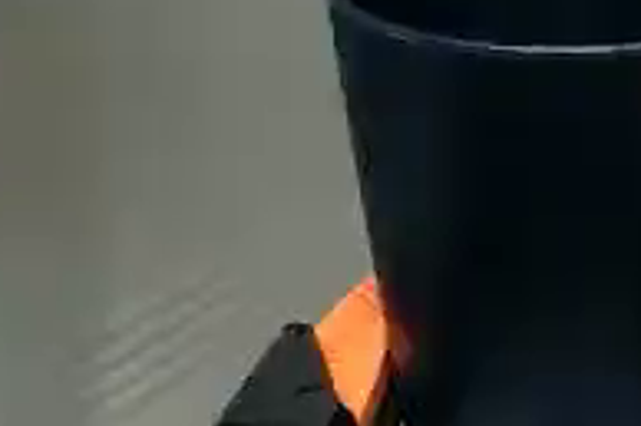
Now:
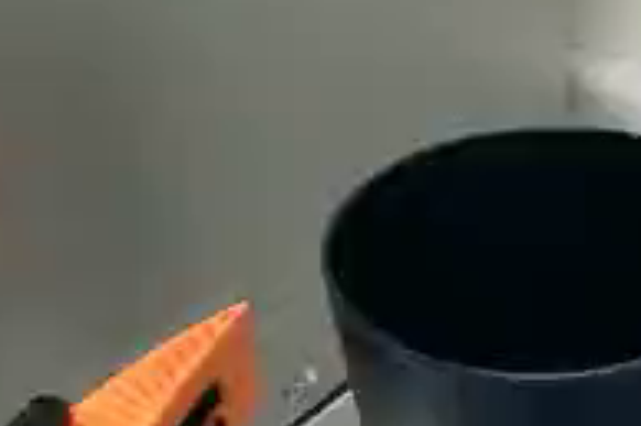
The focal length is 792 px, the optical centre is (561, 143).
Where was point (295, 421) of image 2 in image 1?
hidden
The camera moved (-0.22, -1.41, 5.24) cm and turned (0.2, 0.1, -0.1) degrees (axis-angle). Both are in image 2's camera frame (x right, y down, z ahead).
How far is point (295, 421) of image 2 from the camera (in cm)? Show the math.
In image 1: hidden, so can't triangulate
Estimated depth ≈ 29.2 cm
